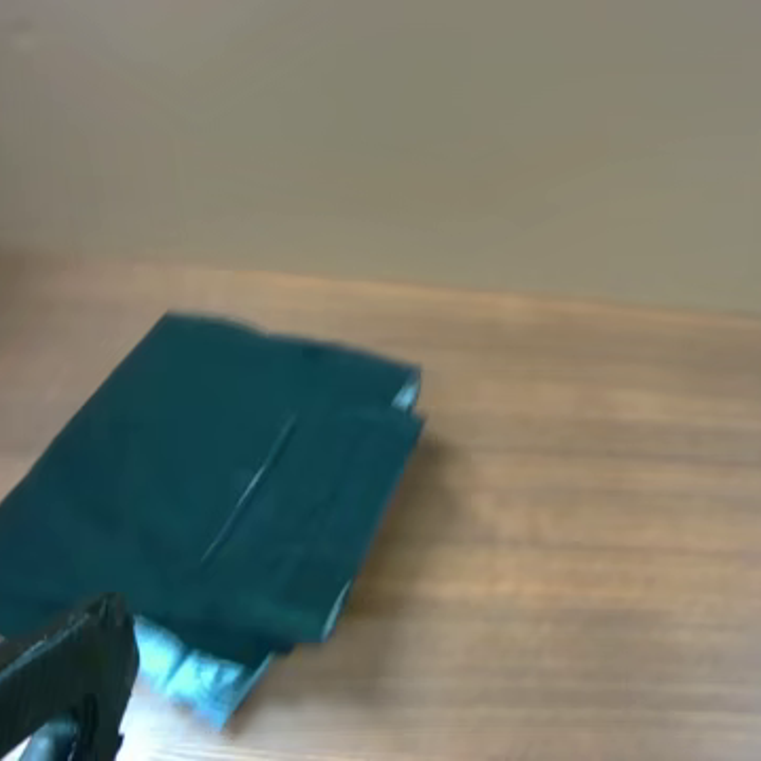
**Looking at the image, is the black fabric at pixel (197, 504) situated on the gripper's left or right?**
left

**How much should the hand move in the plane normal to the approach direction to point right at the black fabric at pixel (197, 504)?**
left by 19.8 cm / down by 22.2 cm

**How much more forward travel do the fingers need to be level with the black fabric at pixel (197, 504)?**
33.0 cm

